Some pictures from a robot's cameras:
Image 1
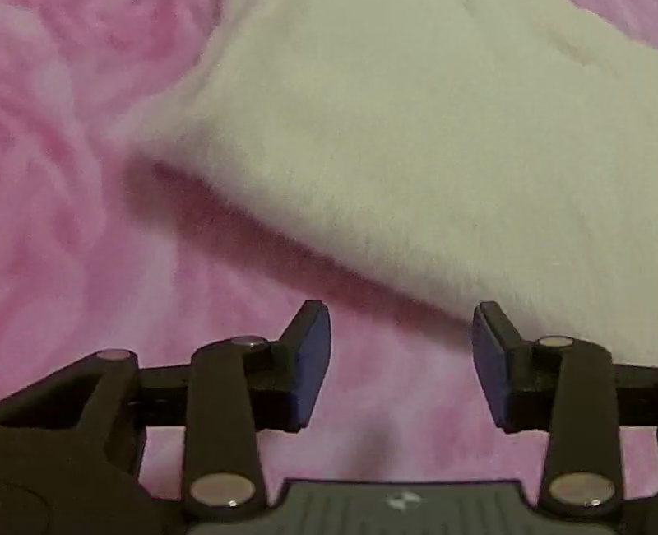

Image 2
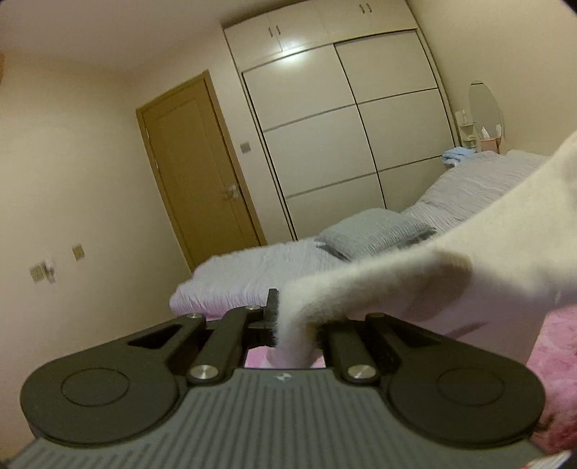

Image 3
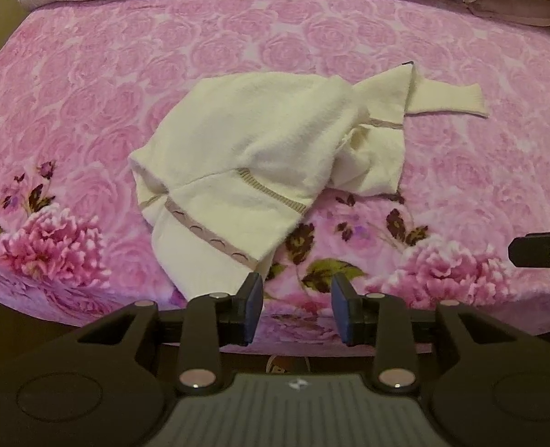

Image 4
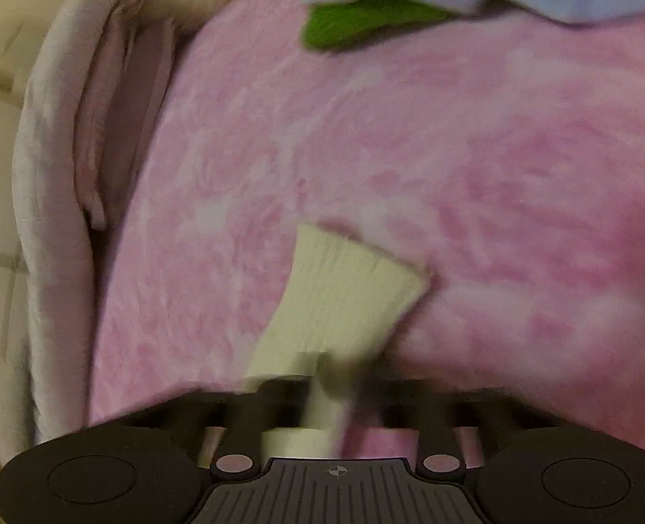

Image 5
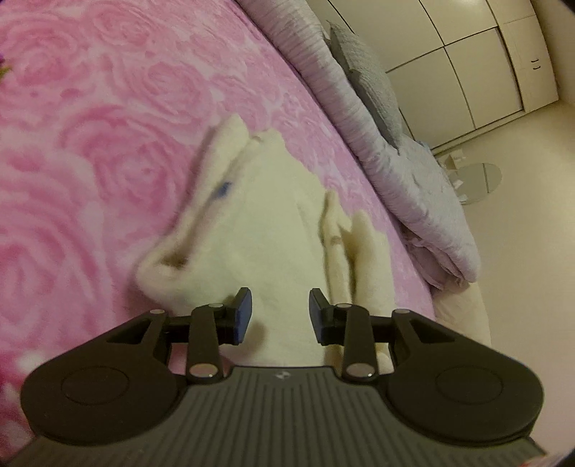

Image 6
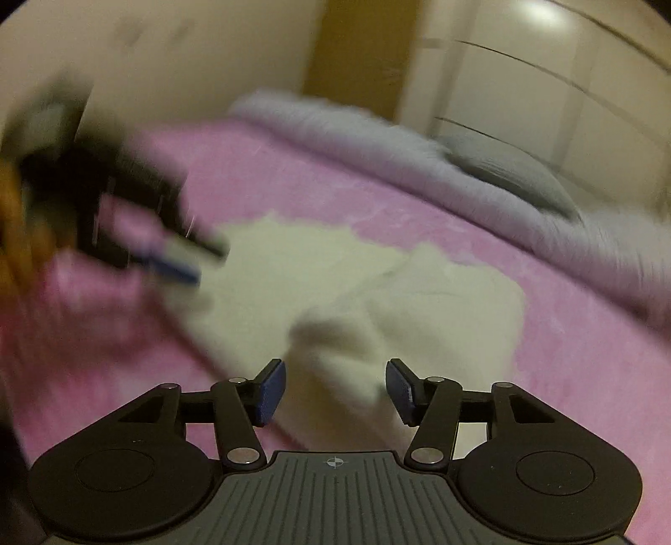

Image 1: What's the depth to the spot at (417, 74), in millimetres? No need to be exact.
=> The z-distance from the camera to the spot at (417, 74) is 249 mm.
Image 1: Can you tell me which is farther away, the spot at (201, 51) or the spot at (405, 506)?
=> Between the spot at (201, 51) and the spot at (405, 506), the object deeper in the scene is the spot at (201, 51).
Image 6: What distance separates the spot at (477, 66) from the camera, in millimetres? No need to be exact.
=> Relative to the camera, the spot at (477, 66) sits at a depth of 1410 mm.
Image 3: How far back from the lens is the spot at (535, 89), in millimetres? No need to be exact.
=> The estimated depth of the spot at (535, 89) from the camera is 603 mm.
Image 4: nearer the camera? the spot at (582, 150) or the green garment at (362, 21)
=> Weighing the spot at (582, 150) against the green garment at (362, 21) for camera distance, the nearer is the spot at (582, 150).
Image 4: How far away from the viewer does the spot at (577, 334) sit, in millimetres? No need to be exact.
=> Measured from the camera, the spot at (577, 334) is 103 mm away.
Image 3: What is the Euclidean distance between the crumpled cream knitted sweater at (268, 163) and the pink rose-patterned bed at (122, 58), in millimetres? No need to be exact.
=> The distance separating the crumpled cream knitted sweater at (268, 163) and the pink rose-patterned bed at (122, 58) is roughly 500 mm.
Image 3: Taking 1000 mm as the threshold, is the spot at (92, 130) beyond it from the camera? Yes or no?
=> No
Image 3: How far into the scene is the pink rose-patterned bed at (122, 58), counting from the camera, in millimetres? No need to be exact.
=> The camera is separated from the pink rose-patterned bed at (122, 58) by 662 mm.
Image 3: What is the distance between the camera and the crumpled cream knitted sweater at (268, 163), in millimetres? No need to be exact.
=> Relative to the camera, the crumpled cream knitted sweater at (268, 163) sits at a depth of 452 mm.
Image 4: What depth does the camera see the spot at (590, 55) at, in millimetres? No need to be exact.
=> Relative to the camera, the spot at (590, 55) sits at a depth of 110 mm.
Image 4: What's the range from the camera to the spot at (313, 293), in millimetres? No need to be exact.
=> The distance between the lens and the spot at (313, 293) is 155 mm.
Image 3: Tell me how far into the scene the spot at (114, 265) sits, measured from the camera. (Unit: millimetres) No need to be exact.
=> From where the picture was taken, the spot at (114, 265) is about 453 mm away.
